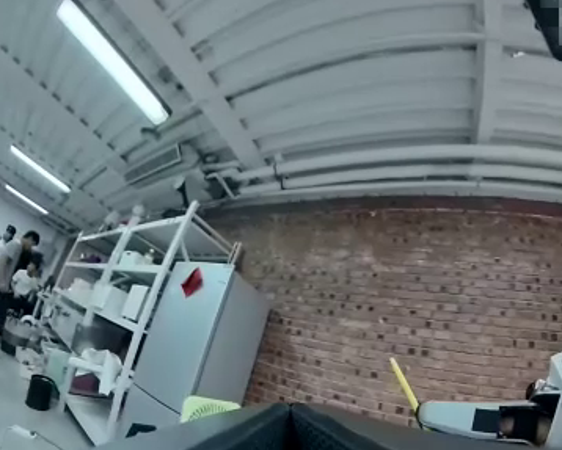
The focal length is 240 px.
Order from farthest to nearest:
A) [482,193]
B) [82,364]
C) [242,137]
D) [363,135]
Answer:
[242,137]
[363,135]
[482,193]
[82,364]

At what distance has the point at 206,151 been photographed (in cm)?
265.7

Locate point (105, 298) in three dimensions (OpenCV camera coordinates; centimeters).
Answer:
(-148.2, 54.3, 167.1)

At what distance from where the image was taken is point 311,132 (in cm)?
215.6

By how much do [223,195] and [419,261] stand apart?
79.35 inches

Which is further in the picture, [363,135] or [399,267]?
[363,135]

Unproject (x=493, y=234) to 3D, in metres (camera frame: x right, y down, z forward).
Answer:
(1.519, -0.019, 1.383)

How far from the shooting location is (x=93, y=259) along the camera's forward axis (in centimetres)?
275.8

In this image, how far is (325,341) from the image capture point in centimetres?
143.0

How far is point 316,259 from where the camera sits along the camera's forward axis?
186.6 cm

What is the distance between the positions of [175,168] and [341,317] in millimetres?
2301

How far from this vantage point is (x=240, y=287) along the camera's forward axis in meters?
1.384

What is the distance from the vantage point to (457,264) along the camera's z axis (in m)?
1.378

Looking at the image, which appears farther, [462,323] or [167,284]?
[167,284]

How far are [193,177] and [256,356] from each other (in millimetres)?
1920

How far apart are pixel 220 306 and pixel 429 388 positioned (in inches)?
51.02

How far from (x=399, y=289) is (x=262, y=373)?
1132 millimetres

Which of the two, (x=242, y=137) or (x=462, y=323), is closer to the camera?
(x=462, y=323)

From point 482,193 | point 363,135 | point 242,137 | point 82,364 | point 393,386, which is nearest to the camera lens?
point 393,386

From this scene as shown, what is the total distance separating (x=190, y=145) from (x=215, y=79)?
2.928 feet

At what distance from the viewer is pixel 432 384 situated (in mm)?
997

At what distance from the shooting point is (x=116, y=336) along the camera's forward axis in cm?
190.1

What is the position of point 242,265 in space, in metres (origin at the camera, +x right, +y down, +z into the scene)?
(-0.357, 0.369, 2.157)
